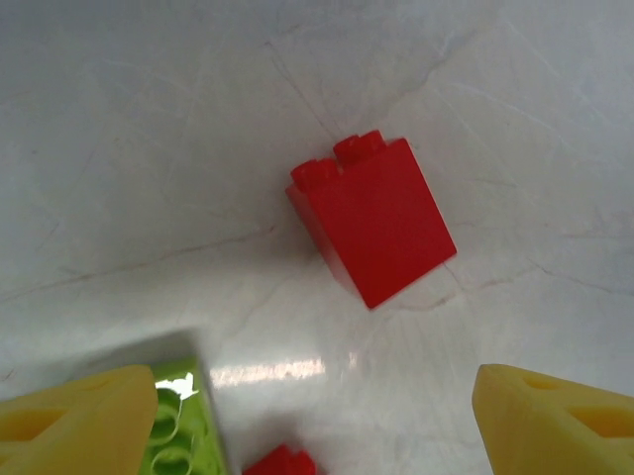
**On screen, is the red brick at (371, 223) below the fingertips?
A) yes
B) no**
B

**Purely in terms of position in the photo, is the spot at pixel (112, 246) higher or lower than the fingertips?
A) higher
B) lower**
A

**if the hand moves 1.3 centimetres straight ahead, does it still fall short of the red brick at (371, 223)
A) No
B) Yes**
B

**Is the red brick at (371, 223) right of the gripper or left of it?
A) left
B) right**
B

